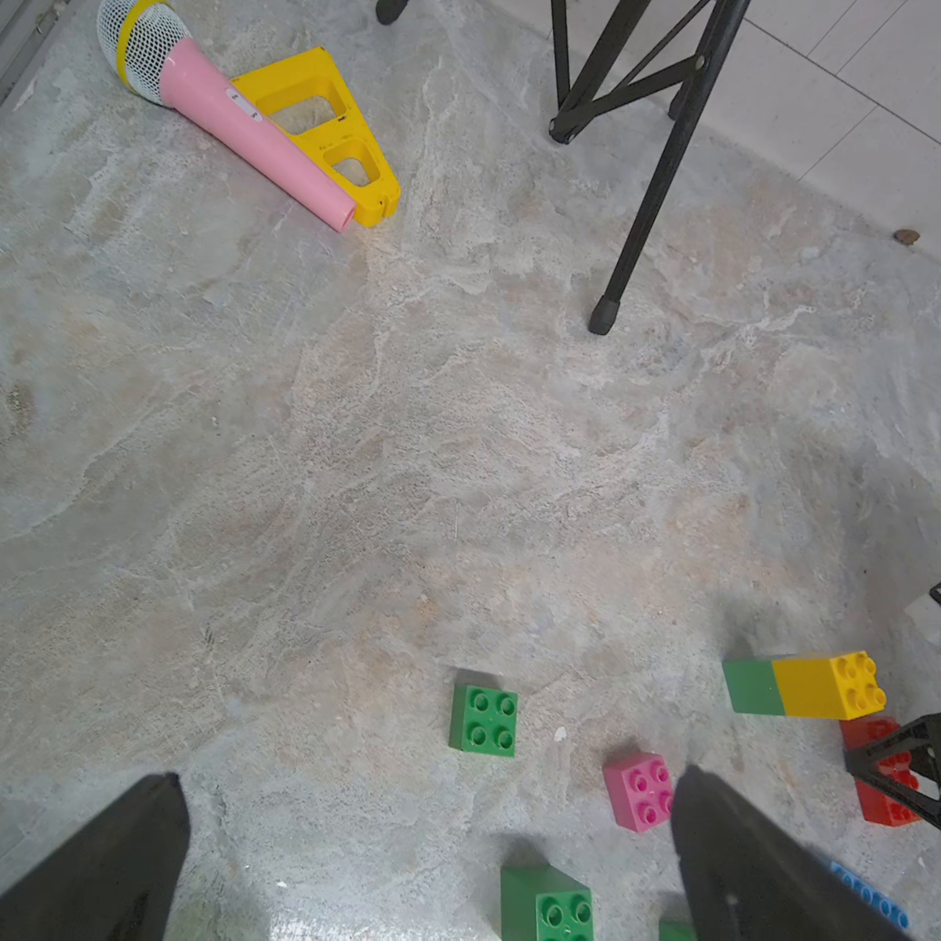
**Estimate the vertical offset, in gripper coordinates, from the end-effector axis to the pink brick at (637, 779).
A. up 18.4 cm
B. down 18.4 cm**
B

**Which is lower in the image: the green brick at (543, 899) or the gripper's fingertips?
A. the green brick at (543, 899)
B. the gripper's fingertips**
A

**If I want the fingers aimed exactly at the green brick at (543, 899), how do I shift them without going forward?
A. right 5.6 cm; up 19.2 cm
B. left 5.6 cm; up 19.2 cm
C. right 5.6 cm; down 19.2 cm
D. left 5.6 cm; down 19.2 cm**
C

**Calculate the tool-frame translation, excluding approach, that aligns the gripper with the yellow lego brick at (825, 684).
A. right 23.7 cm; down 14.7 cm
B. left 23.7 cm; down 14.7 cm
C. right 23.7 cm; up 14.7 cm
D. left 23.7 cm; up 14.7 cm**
A

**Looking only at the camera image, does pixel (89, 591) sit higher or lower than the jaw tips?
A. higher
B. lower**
A

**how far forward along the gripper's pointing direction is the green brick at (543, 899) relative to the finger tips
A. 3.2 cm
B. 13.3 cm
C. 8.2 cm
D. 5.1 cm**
C

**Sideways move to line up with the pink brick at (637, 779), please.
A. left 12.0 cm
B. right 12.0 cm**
B

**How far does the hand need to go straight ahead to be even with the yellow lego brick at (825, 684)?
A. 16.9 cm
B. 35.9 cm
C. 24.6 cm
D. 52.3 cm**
A

